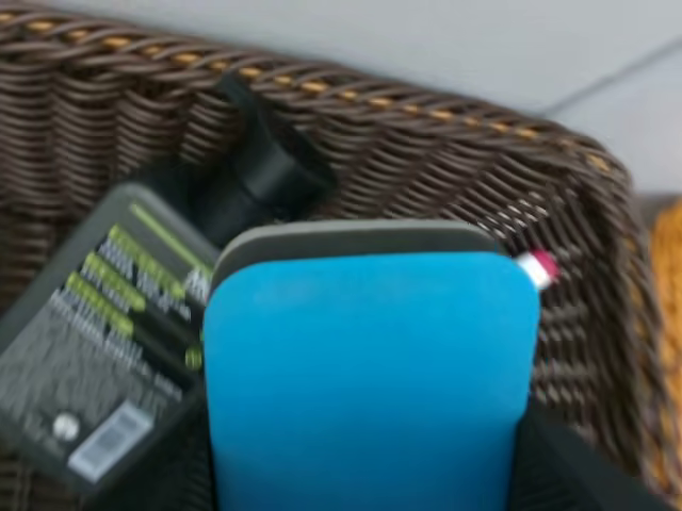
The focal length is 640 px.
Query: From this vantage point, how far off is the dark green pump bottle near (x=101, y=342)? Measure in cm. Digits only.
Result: 18.5
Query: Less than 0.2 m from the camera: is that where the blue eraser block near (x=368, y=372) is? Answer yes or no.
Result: Yes
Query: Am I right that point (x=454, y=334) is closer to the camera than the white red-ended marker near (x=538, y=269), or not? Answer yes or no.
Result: Yes
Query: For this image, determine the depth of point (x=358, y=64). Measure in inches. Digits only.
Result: 8.8
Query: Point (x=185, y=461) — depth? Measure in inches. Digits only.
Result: 3.9
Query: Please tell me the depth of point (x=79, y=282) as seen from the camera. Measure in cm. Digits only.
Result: 18.0
